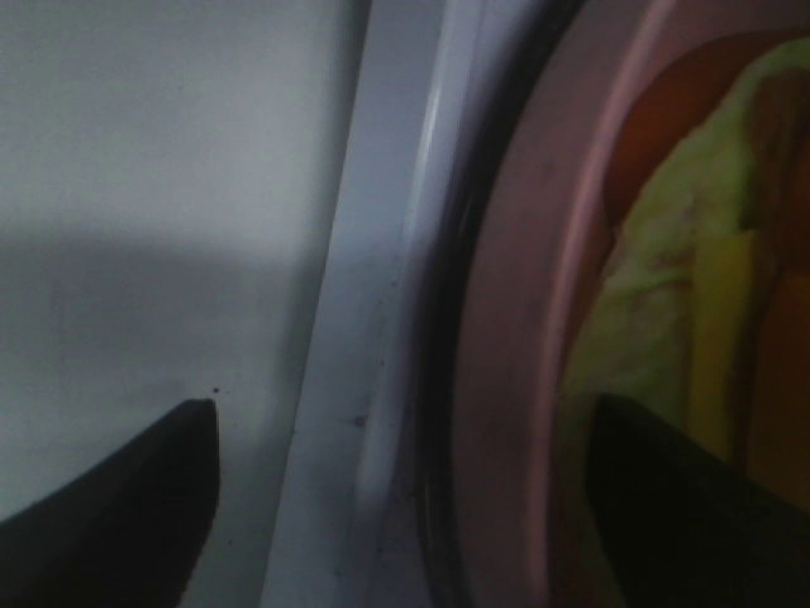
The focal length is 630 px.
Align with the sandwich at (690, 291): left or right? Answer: right
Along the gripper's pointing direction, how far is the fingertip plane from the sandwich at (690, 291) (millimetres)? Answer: 8 mm
